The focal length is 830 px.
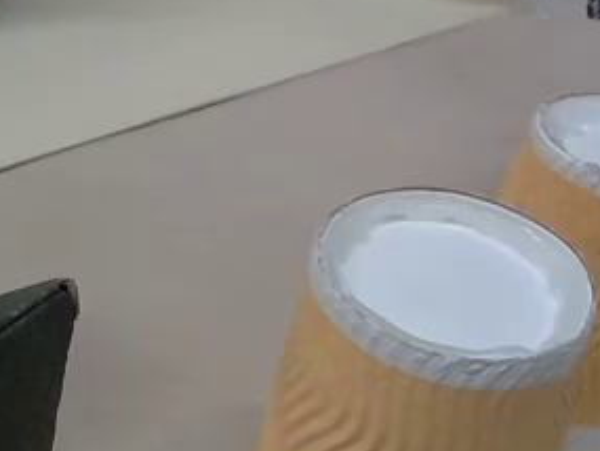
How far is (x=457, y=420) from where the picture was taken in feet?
0.509

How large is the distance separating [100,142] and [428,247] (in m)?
0.213

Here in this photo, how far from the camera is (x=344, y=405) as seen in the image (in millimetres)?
157

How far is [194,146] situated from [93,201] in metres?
0.058

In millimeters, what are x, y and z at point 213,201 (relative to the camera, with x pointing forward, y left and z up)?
(322, 33, 9)

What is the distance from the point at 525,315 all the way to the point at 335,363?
0.123 feet

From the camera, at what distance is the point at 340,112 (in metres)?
0.395

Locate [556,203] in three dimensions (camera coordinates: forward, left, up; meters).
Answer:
(0.207, -0.063, 0.005)

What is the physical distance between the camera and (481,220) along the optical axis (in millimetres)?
178

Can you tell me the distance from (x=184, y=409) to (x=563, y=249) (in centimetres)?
11.8

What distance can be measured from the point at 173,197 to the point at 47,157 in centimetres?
5.8

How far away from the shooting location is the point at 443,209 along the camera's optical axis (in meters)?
0.181

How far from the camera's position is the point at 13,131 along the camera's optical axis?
0.349m

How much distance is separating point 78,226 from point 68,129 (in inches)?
2.79

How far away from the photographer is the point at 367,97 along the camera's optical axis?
411 mm

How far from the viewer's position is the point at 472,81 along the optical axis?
1.450 feet

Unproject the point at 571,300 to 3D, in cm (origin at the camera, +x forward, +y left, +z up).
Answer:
(16.4, -5.3, -1.5)

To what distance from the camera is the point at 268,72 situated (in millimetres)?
421
